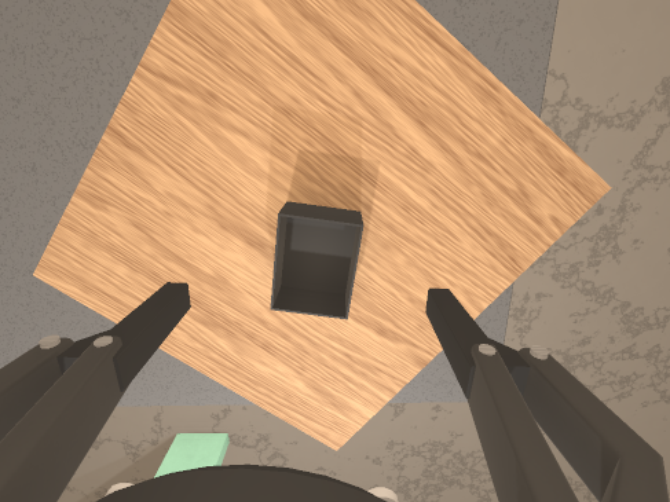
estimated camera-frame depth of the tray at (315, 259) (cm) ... 35.4
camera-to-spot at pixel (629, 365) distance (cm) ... 144.5
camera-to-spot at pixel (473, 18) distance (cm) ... 28.0
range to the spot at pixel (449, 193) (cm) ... 33.0
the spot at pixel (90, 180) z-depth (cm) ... 33.3
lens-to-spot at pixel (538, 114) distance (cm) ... 30.5
